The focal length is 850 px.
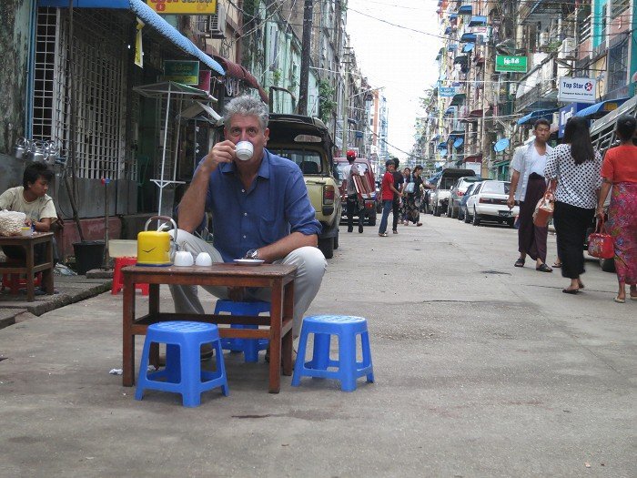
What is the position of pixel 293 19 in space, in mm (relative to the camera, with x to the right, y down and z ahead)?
(-1358, -11899, 46250)

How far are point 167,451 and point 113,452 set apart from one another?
0.22m

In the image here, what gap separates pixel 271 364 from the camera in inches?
175

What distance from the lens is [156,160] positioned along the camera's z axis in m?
16.7

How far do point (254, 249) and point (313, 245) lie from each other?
0.37 m

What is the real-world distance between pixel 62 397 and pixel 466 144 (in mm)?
77533

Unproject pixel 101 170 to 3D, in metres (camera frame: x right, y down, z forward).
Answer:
(-3.43, -1.08, 13.48)

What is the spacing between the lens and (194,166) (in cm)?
1925

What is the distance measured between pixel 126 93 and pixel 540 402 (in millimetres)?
11471

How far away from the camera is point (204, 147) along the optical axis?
21219 millimetres

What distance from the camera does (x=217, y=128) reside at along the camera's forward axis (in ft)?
46.4

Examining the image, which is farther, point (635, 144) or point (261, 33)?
point (261, 33)

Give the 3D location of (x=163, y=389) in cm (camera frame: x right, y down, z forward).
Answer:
(-77, 75, 424)

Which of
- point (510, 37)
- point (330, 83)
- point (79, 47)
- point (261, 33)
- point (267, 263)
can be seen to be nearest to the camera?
point (267, 263)

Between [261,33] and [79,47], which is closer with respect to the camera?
[79,47]

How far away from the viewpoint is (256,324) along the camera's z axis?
195 inches

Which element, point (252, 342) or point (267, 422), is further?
point (252, 342)

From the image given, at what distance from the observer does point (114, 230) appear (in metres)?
13.6

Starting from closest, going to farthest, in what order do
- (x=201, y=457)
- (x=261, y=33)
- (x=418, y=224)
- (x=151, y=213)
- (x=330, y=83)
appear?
1. (x=201, y=457)
2. (x=151, y=213)
3. (x=418, y=224)
4. (x=261, y=33)
5. (x=330, y=83)

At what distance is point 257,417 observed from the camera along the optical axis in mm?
4023

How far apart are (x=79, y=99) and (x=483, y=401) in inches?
365

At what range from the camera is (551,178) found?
390 inches

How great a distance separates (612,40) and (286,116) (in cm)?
2062
